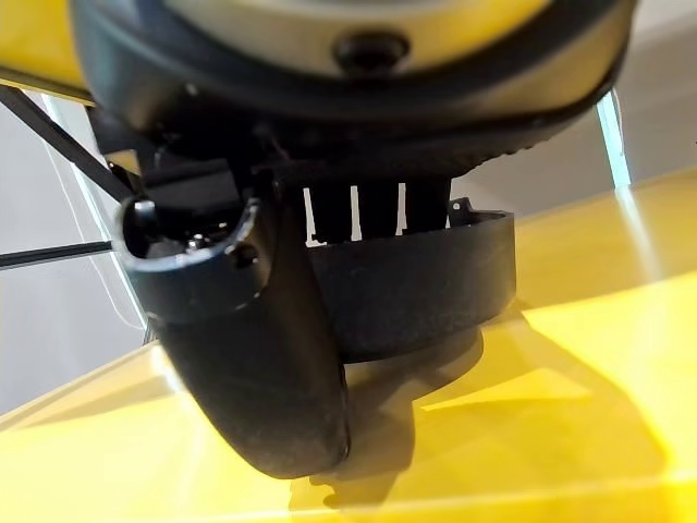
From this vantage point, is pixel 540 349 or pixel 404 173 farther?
pixel 540 349

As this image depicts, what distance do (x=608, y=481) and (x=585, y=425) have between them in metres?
0.02

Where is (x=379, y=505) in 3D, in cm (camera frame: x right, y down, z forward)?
(0.7, 5.5, 7.8)

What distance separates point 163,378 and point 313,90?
27.6cm

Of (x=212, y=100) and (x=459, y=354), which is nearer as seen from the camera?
(x=212, y=100)

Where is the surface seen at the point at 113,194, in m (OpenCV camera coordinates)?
(-0.420, -0.140, 0.591)

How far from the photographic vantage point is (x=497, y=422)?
0.09 meters

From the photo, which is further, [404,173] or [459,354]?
[459,354]

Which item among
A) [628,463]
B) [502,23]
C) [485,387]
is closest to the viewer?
[502,23]

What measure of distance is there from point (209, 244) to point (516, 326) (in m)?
0.13

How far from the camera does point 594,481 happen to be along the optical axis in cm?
6.7

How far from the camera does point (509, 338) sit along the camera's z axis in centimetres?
12.8

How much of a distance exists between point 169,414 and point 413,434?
0.478ft

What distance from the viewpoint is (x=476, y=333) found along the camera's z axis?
0.455ft

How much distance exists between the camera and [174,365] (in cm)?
5.7

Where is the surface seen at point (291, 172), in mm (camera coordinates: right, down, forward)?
(-11, -20, 65)

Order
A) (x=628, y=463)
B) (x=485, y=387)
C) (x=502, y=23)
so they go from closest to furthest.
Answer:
(x=502, y=23) → (x=628, y=463) → (x=485, y=387)

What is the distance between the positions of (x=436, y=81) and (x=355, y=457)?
89mm

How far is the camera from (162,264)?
0.05 metres

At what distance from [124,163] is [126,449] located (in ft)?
0.51

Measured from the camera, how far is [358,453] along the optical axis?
91mm

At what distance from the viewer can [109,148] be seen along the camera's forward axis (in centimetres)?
6.5

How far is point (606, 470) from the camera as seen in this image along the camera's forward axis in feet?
0.22
